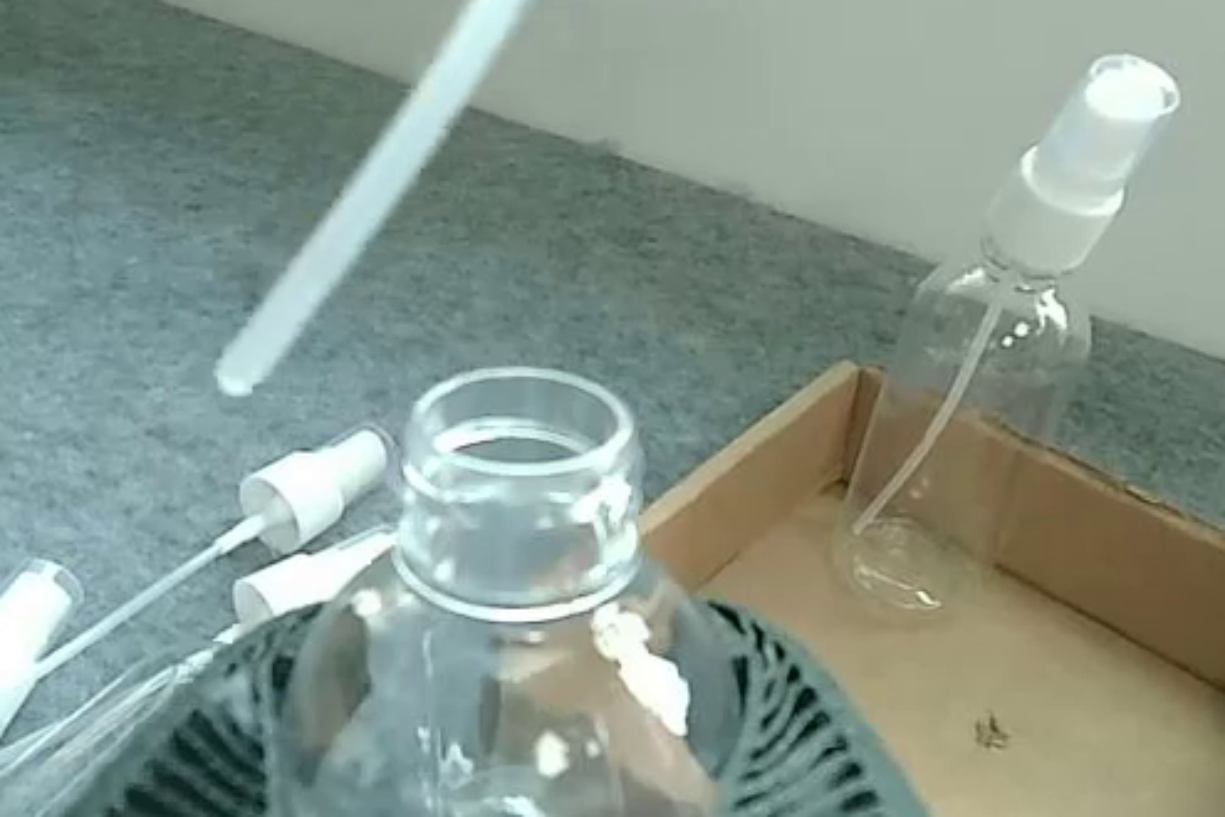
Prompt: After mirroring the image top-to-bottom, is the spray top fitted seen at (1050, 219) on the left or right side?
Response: right

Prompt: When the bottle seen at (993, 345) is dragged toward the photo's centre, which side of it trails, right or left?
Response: right

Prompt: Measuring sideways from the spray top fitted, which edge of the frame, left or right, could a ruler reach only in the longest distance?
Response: left

